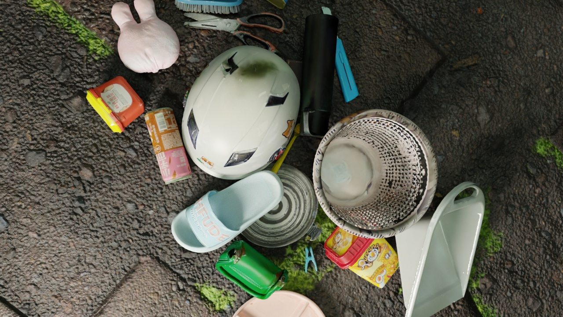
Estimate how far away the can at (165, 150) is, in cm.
81.3
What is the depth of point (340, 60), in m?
0.875
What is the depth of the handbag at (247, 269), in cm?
79.7
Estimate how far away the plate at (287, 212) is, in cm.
83.6
